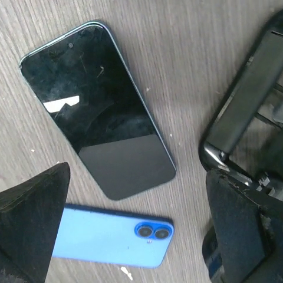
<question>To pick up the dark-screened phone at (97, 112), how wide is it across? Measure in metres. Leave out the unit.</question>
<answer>0.070</answer>
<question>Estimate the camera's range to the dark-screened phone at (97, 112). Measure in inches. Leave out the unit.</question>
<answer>7.9</answer>
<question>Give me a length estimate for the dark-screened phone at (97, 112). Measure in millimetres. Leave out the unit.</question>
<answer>148</answer>
